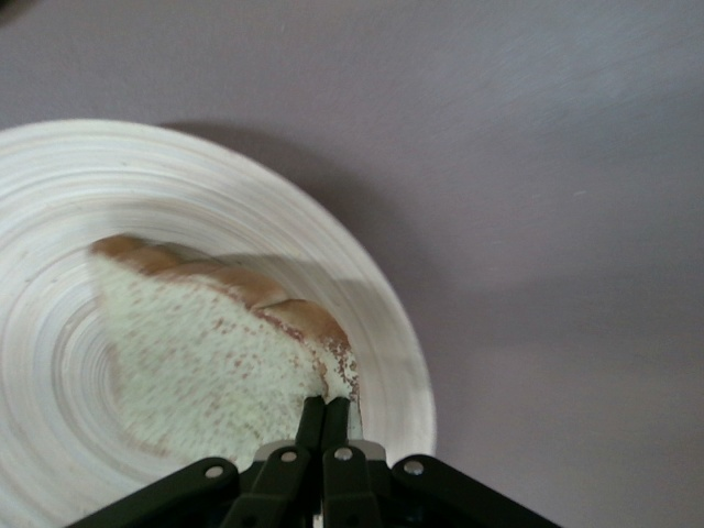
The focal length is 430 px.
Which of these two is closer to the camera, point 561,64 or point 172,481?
point 172,481

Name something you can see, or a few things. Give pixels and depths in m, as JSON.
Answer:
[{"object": "plate", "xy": [363, 320], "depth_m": 0.201}, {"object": "bread", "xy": [209, 352], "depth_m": 0.175}]

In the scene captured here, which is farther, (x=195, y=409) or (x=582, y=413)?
(x=582, y=413)

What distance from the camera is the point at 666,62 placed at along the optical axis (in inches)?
7.71

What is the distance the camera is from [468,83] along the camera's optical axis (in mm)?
202

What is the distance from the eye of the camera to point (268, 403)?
169mm

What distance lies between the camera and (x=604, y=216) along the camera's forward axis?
0.216 m

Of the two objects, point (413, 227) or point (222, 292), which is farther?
point (413, 227)

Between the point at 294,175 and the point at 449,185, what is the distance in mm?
79

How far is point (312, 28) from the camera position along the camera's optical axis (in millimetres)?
200

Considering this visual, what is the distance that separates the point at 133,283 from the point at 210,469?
0.101 metres

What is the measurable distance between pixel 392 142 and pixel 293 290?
0.088 m

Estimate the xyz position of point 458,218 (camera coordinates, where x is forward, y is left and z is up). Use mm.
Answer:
(220, -53, 24)

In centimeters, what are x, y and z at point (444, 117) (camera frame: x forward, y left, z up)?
(20.7, -4.4, 7.3)

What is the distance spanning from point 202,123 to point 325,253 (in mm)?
95

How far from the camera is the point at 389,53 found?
7.91 inches

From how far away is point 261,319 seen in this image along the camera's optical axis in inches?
6.30

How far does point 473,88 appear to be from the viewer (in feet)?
0.666
